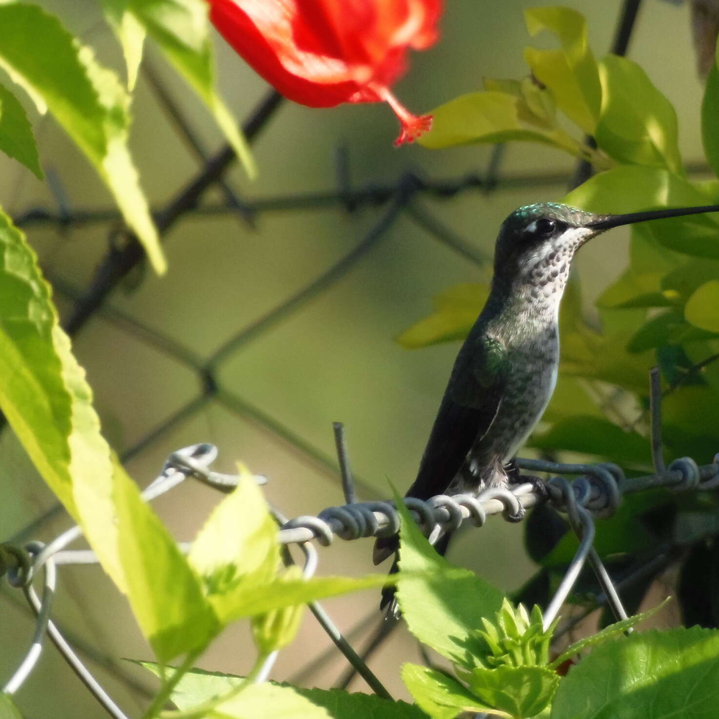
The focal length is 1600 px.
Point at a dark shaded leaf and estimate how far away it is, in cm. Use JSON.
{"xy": [705, 581], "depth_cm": 32.6}
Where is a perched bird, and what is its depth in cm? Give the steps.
Position in the image: (509, 353)
Opposite edges: (384, 605), (581, 212)
Apparent size = sqrt((581 - 384)**2 + (605 - 212)**2) = 440 px
Actual size ~ 10.9 cm
Depth = focal length * actual size / apparent size = 1600 * 10.9 / 440 = 39.6 cm
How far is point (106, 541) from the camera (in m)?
0.190
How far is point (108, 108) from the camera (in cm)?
18.2
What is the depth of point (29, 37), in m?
0.187
